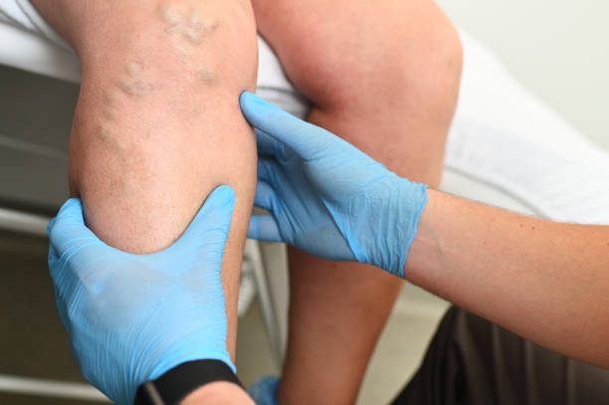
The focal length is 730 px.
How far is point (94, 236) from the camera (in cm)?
39.5
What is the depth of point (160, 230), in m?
0.395
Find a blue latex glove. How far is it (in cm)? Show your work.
Pixel: (327, 194)
Edge pixels: (240, 101), (407, 252)
Span in the image = sqrt((407 - 240)^2 + (252 - 101)^2) = 225 px
Physical span ≈ 14.5 cm
Depth = focal length * physical span / span in the image = 730 * 14.5 / 225 = 47.0 cm
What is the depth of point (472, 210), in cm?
45.5
